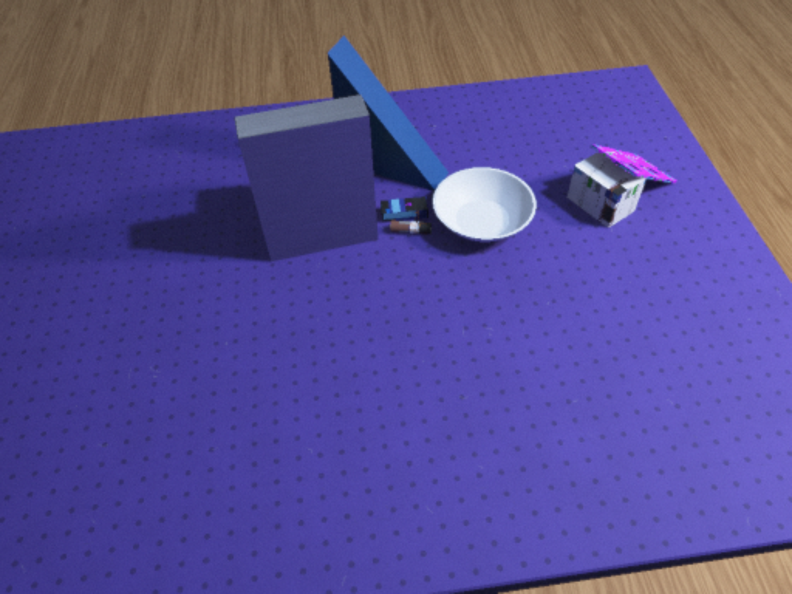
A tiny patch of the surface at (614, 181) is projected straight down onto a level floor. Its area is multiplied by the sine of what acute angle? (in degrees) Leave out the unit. 89
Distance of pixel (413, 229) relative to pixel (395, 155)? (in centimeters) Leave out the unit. 10.8
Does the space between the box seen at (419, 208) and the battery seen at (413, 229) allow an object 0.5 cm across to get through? Yep.
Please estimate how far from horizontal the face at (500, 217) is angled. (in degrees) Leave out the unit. 2
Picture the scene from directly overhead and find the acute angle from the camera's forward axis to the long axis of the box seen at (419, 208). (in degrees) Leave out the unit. 86
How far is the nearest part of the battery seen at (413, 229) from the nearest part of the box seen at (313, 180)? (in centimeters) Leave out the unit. 1.7
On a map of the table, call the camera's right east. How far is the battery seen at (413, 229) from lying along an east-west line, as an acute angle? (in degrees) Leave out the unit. 6
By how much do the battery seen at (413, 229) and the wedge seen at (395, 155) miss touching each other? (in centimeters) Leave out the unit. 6.6
